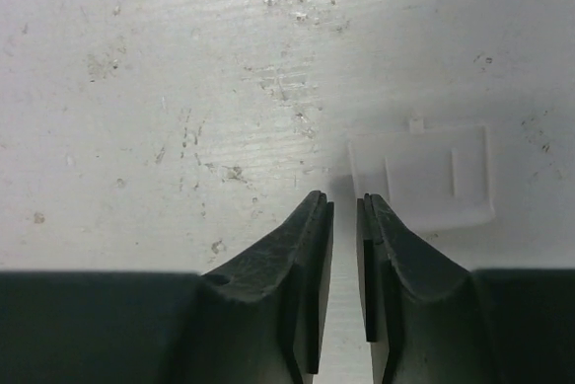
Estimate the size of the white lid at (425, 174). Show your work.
Real size ≈ 4.9 cm
Edges: (354, 181), (490, 169)
Size in pixels = sqrt((490 - 354)^2 + (181 - 169)^2) = 137 px
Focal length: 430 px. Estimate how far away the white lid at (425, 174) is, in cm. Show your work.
Distance from the camera = focal length * real size / size in pixels = 430 * 4.9 / 137 = 15.4 cm
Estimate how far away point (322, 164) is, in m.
0.158
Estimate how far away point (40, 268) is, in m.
0.186
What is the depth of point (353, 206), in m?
0.162
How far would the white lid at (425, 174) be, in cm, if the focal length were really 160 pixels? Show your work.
Distance from the camera = focal length * real size / size in pixels = 160 * 4.9 / 137 = 5.7 cm
